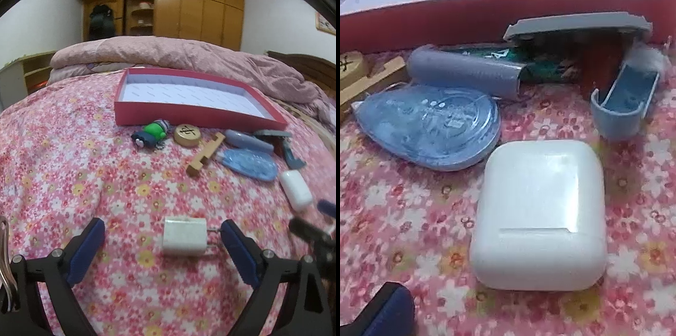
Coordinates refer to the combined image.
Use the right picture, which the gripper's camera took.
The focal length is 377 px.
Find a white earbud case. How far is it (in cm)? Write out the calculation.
Position in the image: (536, 217)
Opposite edges: (476, 215), (604, 215)
Span in the image = 604 − 476 = 128 px
Physical span ≈ 4.0 cm
Distance from the camera = focal length × physical span ÷ span in the image = 377 × 4.0 ÷ 128 = 11.8 cm
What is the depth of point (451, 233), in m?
0.133
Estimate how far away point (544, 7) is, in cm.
17.6
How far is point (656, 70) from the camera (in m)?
0.160
